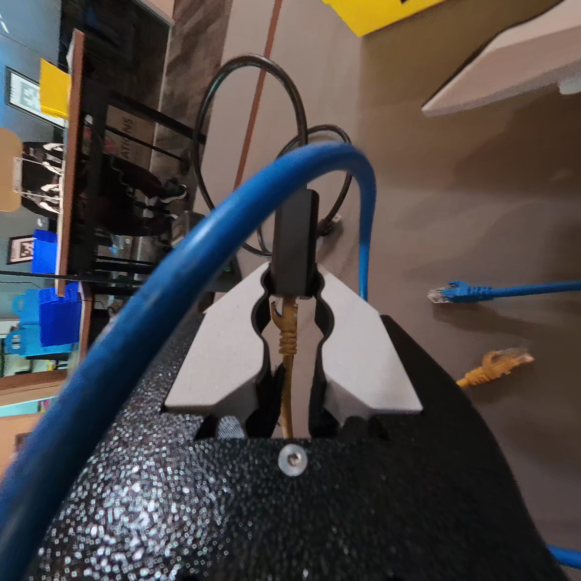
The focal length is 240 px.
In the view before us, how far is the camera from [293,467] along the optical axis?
0.172ft

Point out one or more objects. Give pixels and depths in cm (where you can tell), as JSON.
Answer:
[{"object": "blue cord", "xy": [201, 239]}, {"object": "black switch", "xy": [295, 242], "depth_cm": 11.5}, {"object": "grey table", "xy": [471, 235], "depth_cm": 18.4}, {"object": "yellow ethernet cord", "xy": [287, 333]}]

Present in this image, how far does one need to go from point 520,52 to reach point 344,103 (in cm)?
23.3

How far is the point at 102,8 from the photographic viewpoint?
253.4cm

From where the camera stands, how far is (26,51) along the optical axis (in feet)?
7.514

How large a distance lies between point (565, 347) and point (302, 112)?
0.212m

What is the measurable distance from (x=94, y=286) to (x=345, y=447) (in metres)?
2.094

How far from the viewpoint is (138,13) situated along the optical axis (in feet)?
8.877

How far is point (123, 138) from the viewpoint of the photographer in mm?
3006

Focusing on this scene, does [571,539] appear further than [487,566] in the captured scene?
Yes

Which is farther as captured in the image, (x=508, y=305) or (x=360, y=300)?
(x=508, y=305)

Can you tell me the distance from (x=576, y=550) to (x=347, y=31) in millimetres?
471

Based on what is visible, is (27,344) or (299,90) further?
(27,344)

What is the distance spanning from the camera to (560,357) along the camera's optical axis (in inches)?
5.86

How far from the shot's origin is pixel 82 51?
41.20 inches

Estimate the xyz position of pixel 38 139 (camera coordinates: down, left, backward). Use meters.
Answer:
(-1.546, 2.579, -2.499)

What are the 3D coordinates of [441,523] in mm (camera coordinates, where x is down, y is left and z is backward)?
(40, -26, -42)

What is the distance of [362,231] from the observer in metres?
0.128
